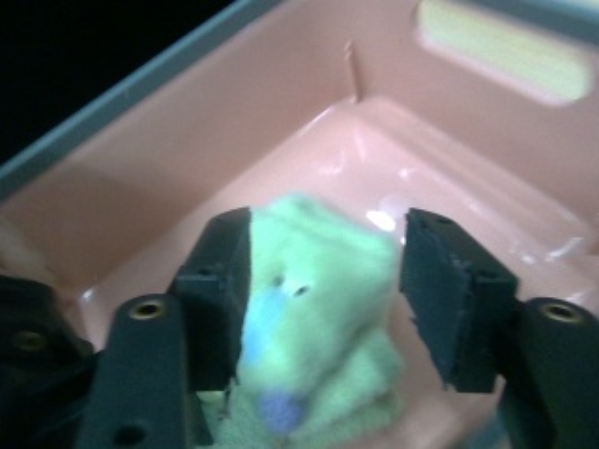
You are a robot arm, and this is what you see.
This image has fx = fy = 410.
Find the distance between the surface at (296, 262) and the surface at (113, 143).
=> ~110 millimeters
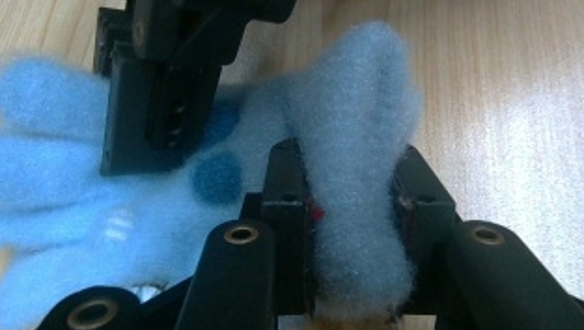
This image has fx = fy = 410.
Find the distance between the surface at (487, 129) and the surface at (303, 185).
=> ~68 millimeters
